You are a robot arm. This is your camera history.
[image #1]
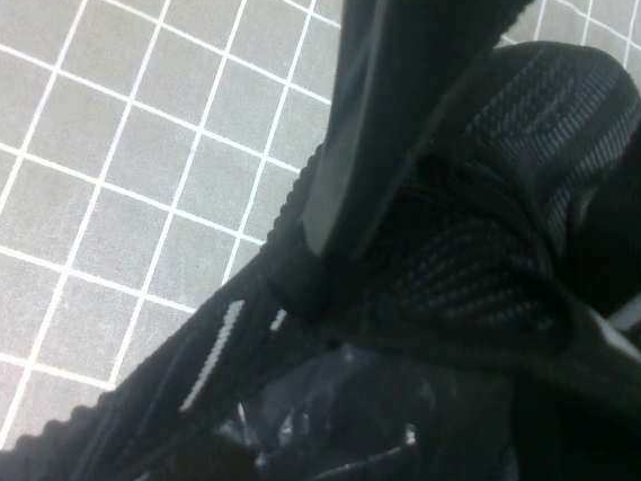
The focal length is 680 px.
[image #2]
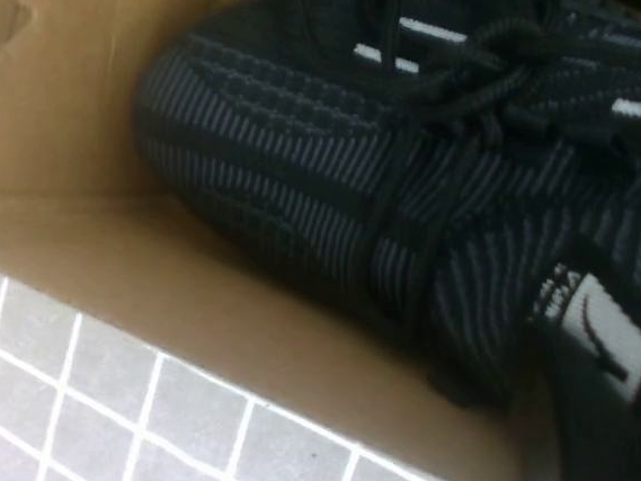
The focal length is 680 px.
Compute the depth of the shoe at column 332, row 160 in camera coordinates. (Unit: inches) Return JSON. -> {"result_in": 6.7}
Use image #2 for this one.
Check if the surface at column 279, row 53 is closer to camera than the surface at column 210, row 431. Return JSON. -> {"result": true}
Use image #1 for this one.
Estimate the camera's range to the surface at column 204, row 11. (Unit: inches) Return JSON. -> {"result_in": 15.2}
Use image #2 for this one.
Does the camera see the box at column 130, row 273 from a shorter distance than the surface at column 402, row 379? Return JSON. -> {"result": false}
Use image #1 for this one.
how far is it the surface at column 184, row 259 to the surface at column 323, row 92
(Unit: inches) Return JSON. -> {"result_in": 5.2}
